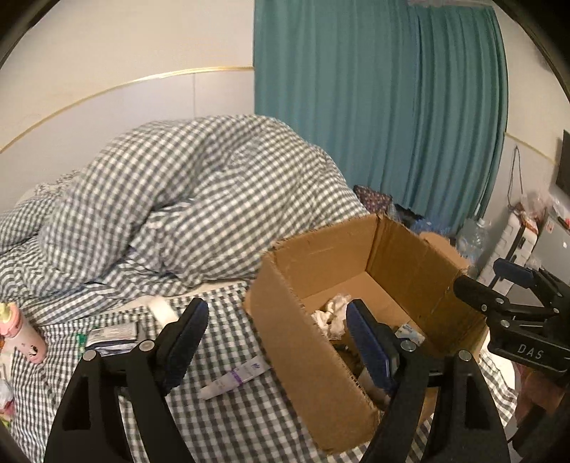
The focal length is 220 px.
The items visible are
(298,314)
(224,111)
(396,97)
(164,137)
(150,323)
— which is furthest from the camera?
(396,97)

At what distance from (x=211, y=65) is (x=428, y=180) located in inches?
80.80

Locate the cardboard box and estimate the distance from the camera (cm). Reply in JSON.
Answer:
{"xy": [321, 360], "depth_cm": 19.1}

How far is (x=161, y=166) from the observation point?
0.327 m

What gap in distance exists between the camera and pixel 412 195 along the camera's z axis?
195.8 centimetres

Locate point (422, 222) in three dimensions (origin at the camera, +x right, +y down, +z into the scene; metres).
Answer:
(1.143, -0.166, 1.448)

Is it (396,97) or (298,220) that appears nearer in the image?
(298,220)

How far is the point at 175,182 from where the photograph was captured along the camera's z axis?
1.160 feet

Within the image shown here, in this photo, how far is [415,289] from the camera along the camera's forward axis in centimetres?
33.2

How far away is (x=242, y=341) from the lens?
346 mm

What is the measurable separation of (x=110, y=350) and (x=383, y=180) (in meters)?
2.201

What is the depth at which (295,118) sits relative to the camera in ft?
4.058

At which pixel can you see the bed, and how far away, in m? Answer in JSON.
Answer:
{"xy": [232, 420], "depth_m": 0.230}

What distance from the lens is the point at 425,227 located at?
1393mm

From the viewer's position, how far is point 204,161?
1.293ft

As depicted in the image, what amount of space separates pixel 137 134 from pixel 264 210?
0.291 meters

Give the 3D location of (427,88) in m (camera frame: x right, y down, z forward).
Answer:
(1.393, -1.433, 1.271)

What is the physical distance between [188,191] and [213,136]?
12.1cm

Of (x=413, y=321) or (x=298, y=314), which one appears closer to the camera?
(x=298, y=314)
